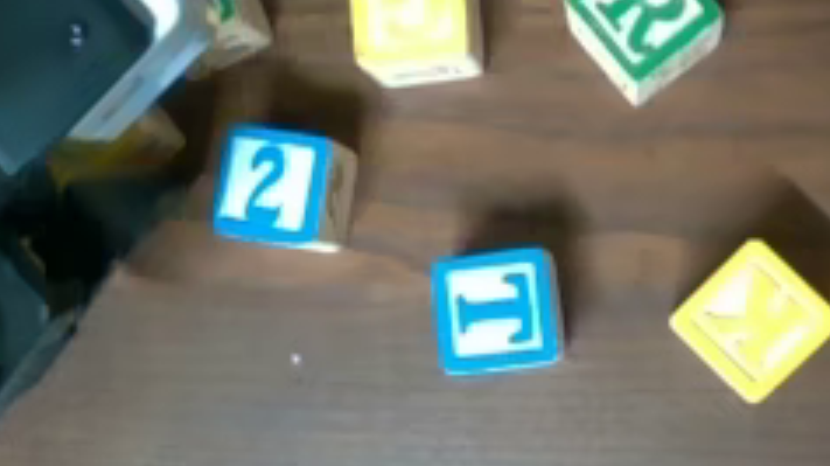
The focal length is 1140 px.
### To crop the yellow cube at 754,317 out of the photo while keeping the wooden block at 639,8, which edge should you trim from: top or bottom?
bottom

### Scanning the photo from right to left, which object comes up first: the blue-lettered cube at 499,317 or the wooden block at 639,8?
the wooden block

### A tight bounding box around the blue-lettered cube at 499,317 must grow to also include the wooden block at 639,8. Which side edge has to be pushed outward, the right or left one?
right

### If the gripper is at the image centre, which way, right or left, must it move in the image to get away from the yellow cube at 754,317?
left

